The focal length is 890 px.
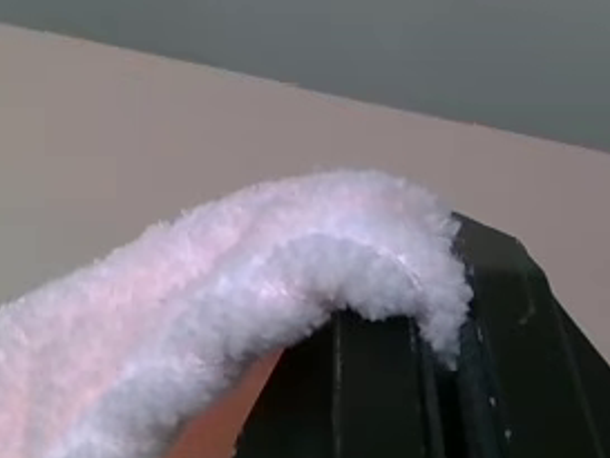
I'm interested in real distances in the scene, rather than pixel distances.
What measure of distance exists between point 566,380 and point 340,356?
0.02 m

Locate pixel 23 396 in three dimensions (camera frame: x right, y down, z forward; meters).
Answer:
(-0.029, 0.017, 0.093)

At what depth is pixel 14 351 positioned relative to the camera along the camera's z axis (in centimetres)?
9.7

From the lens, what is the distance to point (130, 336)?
3.38 inches

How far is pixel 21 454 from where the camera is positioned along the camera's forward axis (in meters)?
0.09

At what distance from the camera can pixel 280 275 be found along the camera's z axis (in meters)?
0.07

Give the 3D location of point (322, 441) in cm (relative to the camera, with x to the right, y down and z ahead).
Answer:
(0.1, 1.5, 6.5)

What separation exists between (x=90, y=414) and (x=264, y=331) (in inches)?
0.72

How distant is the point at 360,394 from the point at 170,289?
0.092 ft

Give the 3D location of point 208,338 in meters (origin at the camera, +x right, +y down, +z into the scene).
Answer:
(-0.008, 0.009, 0.074)

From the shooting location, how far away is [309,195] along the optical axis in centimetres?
8.7

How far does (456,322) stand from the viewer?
0.07 meters

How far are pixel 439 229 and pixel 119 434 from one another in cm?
3.3

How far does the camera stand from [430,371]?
0.07 m

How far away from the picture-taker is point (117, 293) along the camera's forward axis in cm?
9.1

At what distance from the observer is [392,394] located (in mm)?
66
